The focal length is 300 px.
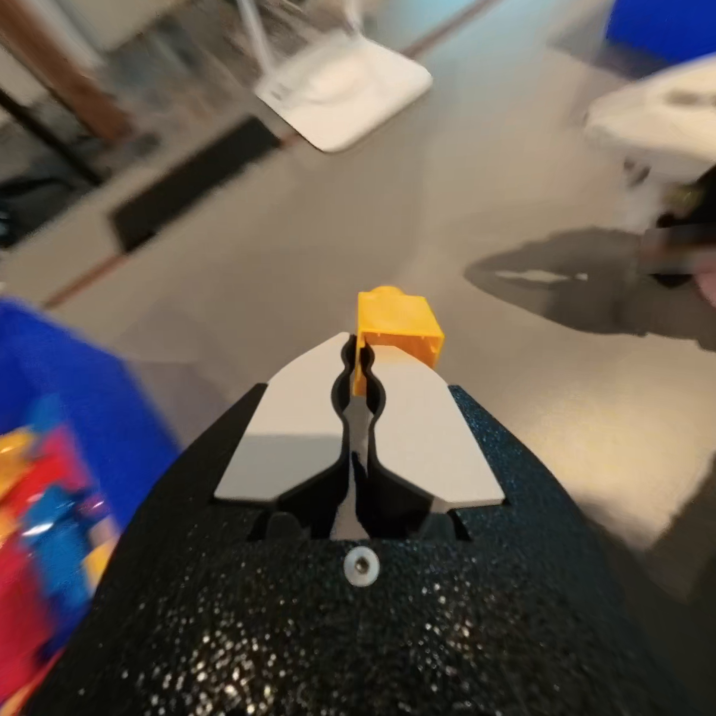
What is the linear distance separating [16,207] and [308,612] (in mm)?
2887

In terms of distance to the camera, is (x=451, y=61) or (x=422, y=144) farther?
(x=451, y=61)

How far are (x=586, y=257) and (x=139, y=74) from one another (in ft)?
10.530

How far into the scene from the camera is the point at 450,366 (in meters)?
0.237

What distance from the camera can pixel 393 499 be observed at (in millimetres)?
71

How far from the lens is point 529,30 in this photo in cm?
35.5

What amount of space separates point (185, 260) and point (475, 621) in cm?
40.7

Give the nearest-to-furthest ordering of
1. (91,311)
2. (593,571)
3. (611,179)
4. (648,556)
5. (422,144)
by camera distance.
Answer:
(593,571) < (648,556) < (611,179) < (422,144) < (91,311)

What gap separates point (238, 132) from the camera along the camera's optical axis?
420 millimetres

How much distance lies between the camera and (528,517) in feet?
0.200

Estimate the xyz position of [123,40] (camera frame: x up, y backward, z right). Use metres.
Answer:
(2.591, -2.454, -1.917)

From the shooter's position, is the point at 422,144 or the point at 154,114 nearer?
the point at 422,144

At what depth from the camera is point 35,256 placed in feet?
1.395

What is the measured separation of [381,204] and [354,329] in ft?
0.476

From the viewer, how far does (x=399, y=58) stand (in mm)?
388

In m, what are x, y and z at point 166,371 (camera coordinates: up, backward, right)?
(-0.014, -0.300, -0.192)

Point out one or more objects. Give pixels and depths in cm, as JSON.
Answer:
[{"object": "yellow block", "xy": [399, 328], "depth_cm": 11.2}, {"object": "grey table", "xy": [272, 294], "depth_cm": 30.5}, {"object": "blue bin", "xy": [57, 379], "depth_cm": 20.3}]

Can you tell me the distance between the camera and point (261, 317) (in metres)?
0.297
